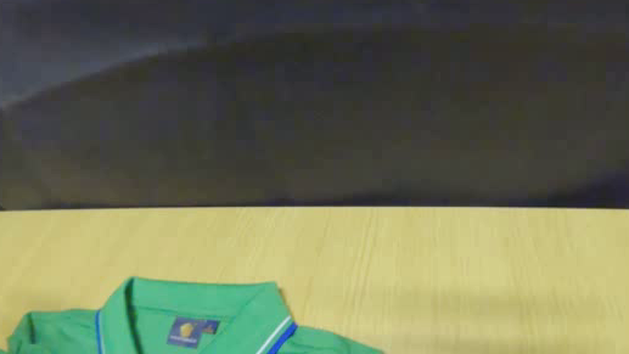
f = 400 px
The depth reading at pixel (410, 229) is 0.32 m.
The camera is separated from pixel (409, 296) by 0.26 m.
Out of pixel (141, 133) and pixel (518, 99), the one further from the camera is pixel (141, 133).
